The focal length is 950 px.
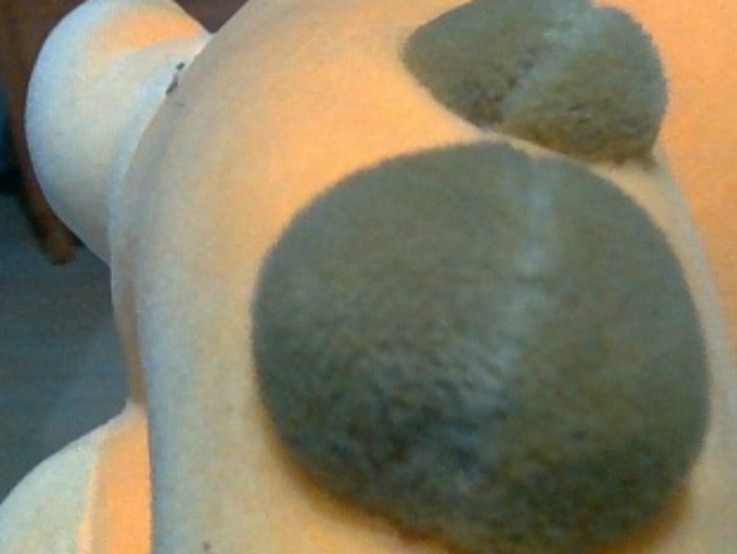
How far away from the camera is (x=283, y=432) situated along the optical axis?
0.056m

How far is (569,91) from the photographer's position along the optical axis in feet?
0.202

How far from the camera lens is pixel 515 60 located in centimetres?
6.2

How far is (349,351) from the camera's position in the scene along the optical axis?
0.166ft

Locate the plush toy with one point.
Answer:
[510,311]
